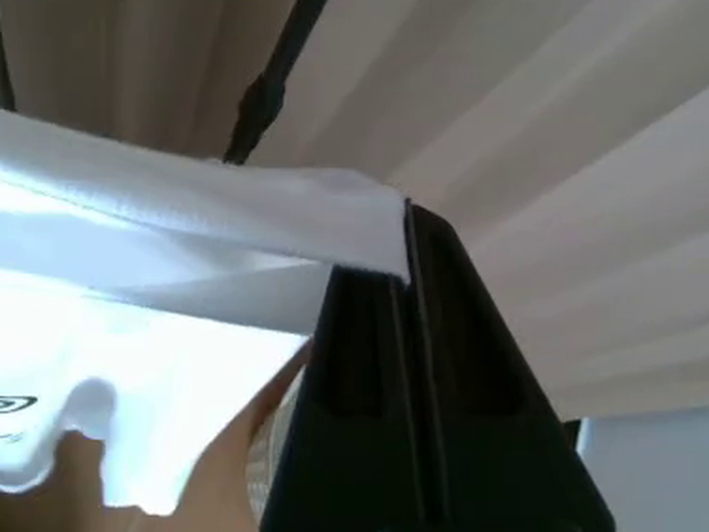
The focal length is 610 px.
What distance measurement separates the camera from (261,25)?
29.66 inches

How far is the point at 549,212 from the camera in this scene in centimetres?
85.9

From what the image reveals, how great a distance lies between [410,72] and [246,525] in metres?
0.923

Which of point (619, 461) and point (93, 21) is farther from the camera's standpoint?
point (619, 461)

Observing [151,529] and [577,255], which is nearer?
[577,255]

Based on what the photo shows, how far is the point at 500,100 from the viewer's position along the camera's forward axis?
712 mm

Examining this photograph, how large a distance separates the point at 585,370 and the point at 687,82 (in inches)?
33.31

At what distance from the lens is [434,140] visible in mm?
807

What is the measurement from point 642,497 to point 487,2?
104.8cm

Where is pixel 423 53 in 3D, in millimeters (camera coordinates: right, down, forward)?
(82, -250, 714)

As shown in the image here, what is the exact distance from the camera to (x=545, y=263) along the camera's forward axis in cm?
98.9

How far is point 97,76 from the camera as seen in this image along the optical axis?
0.994 m

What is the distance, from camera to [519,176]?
2.654 feet

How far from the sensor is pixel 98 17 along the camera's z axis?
2.863ft

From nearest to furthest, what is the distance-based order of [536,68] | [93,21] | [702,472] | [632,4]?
[632,4] → [536,68] → [93,21] → [702,472]

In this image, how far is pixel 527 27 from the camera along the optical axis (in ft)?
1.995

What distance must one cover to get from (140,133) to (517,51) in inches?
26.89

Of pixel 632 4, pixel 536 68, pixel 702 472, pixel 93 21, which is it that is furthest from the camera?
pixel 702 472

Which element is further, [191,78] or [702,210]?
[191,78]

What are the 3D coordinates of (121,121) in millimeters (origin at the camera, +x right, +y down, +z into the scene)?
(-383, -238, 1001)

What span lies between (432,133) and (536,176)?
145 millimetres

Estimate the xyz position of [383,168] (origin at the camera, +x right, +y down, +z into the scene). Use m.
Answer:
(0.045, -0.143, 0.902)

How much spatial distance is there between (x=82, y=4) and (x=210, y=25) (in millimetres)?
187
